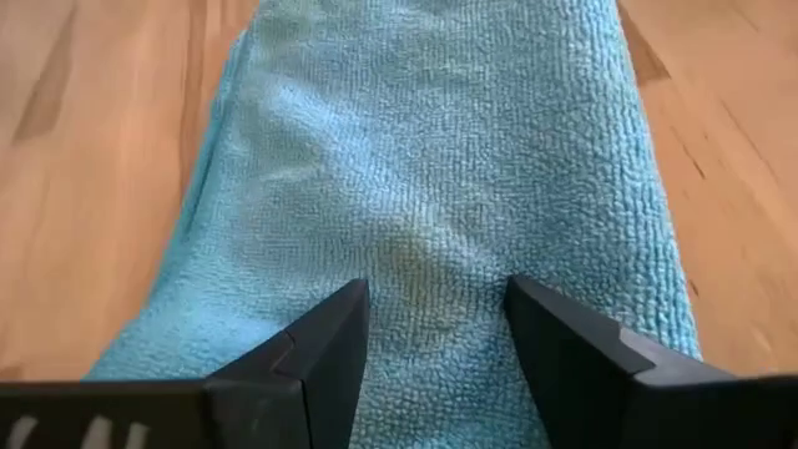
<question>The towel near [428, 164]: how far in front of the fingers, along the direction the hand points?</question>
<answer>2.9 cm.</answer>
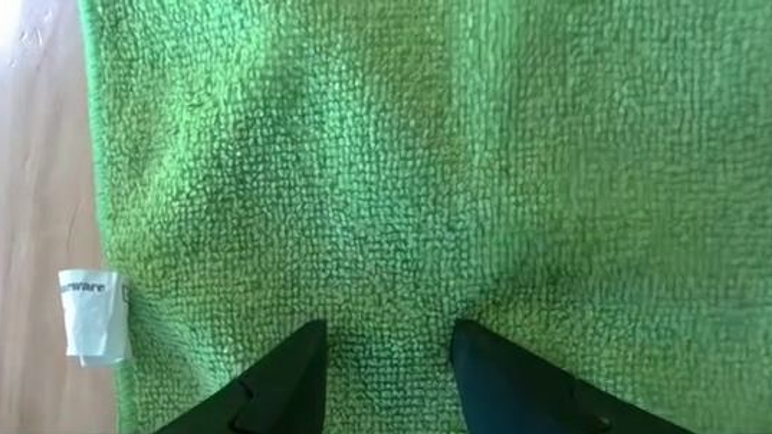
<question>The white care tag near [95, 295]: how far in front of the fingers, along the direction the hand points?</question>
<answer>0.6 cm.</answer>
